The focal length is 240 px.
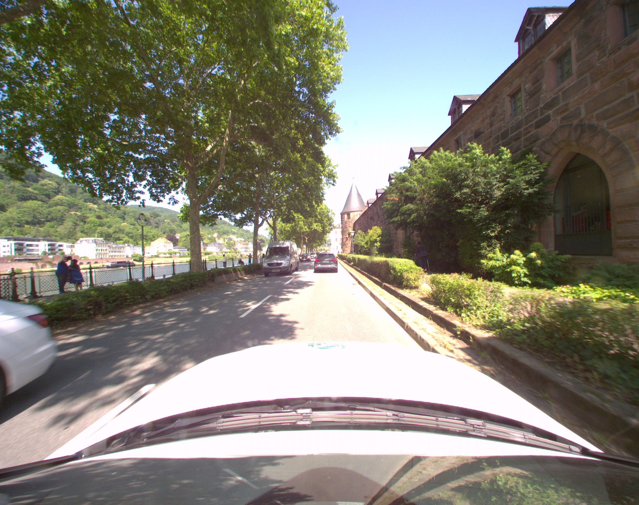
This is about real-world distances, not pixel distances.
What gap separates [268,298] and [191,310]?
90.1 inches

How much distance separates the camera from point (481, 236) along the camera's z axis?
950 cm

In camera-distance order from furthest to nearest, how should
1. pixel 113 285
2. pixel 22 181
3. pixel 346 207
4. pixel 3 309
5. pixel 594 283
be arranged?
1. pixel 346 207
2. pixel 22 181
3. pixel 113 285
4. pixel 594 283
5. pixel 3 309

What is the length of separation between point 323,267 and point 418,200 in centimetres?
787

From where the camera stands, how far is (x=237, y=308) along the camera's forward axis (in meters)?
6.71

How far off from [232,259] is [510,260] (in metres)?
30.7

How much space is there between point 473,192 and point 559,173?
299 centimetres

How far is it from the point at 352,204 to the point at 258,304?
193 ft

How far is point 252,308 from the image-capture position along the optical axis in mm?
6745

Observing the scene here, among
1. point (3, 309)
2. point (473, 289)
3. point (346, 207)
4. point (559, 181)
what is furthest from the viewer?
point (346, 207)

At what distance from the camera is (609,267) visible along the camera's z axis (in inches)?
260

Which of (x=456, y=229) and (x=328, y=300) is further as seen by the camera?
(x=456, y=229)

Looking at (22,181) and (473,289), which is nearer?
(473,289)

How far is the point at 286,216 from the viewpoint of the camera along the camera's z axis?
44481 mm

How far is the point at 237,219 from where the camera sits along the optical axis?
36.8m

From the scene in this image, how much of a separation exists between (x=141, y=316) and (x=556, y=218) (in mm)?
14753

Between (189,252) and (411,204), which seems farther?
(189,252)

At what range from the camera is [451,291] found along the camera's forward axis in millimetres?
4722

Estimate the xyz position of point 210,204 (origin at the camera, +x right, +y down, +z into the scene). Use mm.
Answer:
(-12750, -5179, 26978)

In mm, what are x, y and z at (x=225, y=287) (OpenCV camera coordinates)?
(-5013, 1855, 12199)

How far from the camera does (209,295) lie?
32.6 feet

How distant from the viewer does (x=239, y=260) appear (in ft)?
107

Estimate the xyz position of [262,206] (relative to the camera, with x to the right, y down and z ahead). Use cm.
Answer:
(-830, -595, 3257)
